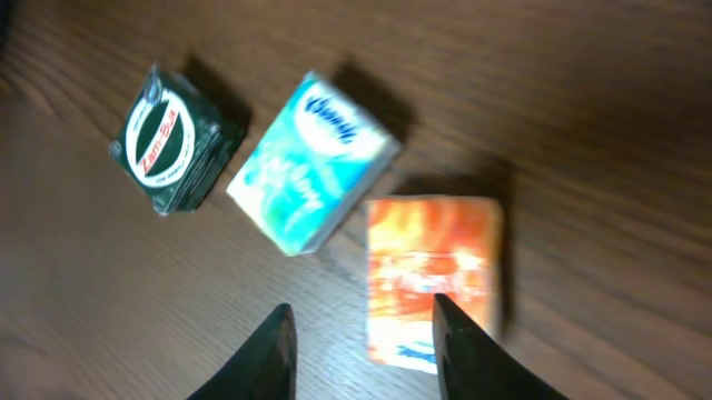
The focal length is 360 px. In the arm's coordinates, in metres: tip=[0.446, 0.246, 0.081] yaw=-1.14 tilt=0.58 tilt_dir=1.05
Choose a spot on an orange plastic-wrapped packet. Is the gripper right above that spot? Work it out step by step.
Orange plastic-wrapped packet: pixel (434, 232)
Spot straight below the gripper: (402, 287)
Error right in the image ≈ 0.013 m
Error up in the image ≈ 0.023 m
Image right, in the arm's axes = (cos(yaw), sin(yaw)) = (cos(-1.14), sin(-1.14)) = (0.418, -0.909)
Image up, in the arm's axes = (-sin(yaw), cos(yaw)) = (0.909, 0.418)
Move = error right × image right + error up × image up = 0.013 × (0.418, -0.909) + 0.023 × (0.909, 0.418) = (0.026, -0.002) m
Target = tip + move = (0.446, 0.246) + (0.026, -0.002) = (0.472, 0.244) m
Distance to move = √(0.026² + (-0.002)²) = 0.026 m
Lined up (within 0.02 m)? 0.026 ≥ 0.02, so no
